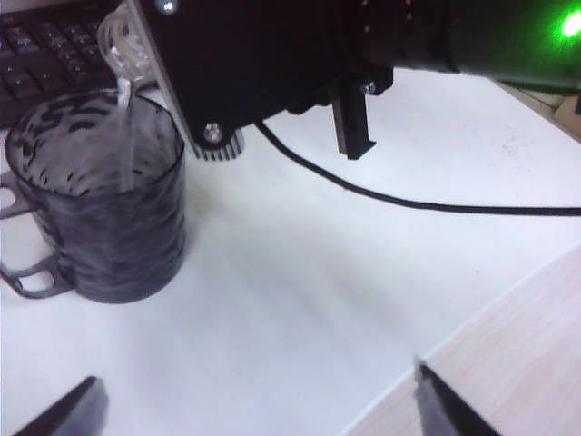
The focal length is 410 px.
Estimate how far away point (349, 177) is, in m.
0.352
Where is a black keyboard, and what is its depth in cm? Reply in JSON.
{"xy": [51, 58], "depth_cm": 33.3}
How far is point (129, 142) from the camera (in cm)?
24.1
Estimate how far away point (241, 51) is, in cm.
13.6
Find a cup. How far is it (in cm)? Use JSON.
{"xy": [113, 232], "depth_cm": 19.3}
